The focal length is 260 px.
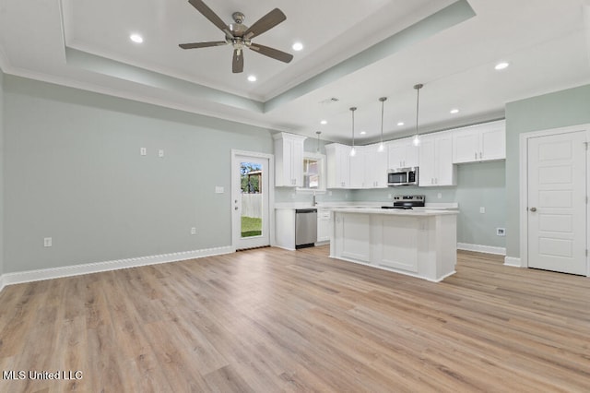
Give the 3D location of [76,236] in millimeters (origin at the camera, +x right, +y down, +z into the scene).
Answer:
(-3214, 591, 3891)

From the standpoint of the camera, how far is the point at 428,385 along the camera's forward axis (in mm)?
1595

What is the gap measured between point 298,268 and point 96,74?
4.02 metres

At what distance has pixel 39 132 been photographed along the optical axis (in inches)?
144

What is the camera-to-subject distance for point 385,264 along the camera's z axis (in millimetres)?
4129

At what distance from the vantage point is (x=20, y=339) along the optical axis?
2.12 metres

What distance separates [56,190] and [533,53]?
6439mm

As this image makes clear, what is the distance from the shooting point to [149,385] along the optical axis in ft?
5.26

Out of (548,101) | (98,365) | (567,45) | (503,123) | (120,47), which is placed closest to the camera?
(98,365)

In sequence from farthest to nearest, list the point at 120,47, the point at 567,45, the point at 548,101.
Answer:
the point at 548,101 > the point at 120,47 > the point at 567,45

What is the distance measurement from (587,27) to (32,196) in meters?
6.74

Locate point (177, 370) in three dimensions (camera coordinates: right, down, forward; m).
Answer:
(-0.78, 1.15, 1.75)

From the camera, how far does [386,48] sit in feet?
10.3

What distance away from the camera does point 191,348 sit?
2.01 meters

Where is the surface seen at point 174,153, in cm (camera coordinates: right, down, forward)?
(-219, -78, 481)

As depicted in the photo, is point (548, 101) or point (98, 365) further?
point (548, 101)

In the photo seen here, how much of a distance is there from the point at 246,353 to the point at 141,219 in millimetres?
3449

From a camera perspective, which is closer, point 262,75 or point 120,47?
point 120,47

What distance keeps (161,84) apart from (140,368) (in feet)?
12.8

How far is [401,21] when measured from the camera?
9.51ft

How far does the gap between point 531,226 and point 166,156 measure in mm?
6265

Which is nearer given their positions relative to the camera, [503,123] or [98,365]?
[98,365]

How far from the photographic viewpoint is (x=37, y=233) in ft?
11.9
